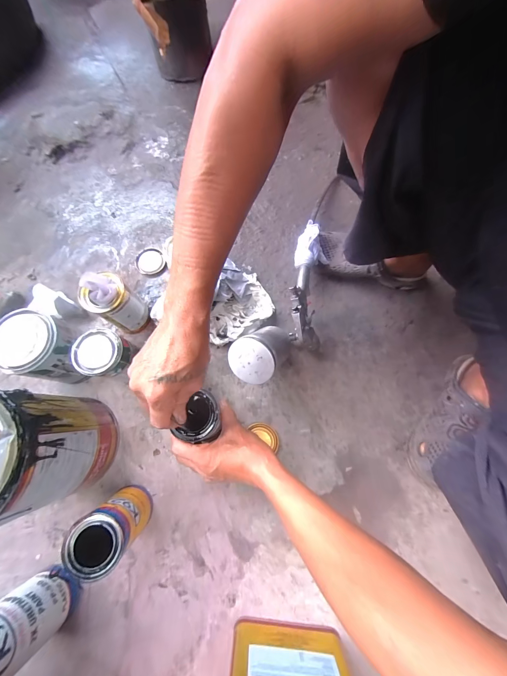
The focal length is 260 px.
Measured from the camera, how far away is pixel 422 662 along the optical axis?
0.15 meters

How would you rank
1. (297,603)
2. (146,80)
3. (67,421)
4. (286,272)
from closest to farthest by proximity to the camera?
(67,421) < (297,603) < (286,272) < (146,80)

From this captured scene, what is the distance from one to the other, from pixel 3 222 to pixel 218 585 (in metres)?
0.90

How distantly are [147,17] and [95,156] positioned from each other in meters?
0.30

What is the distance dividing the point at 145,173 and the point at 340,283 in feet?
1.80

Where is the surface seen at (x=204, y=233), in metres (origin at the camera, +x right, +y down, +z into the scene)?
(-0.047, -0.099, 0.249)

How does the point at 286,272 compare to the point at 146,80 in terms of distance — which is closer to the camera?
the point at 286,272

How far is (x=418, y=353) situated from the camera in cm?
54.3

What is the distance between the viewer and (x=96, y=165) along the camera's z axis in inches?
26.26

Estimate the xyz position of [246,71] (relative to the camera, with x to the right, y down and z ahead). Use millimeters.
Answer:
(-5, -194, 191)

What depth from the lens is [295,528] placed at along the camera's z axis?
0.877 feet

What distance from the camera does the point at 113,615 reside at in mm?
425

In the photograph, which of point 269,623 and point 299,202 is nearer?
point 269,623

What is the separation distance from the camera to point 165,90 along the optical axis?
0.75 m

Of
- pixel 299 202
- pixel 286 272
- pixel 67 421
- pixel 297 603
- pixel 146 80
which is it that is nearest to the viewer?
pixel 67 421

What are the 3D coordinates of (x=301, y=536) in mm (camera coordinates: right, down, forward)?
(47, 195, 258)

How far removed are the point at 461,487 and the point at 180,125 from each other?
0.94 m

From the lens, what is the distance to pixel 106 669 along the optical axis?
41.7 centimetres

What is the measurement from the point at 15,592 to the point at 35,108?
1.05m

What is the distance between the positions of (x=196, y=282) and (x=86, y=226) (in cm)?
52.6

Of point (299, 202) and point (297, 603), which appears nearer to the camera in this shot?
point (297, 603)

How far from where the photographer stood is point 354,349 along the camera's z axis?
0.54m

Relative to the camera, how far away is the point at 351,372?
527mm
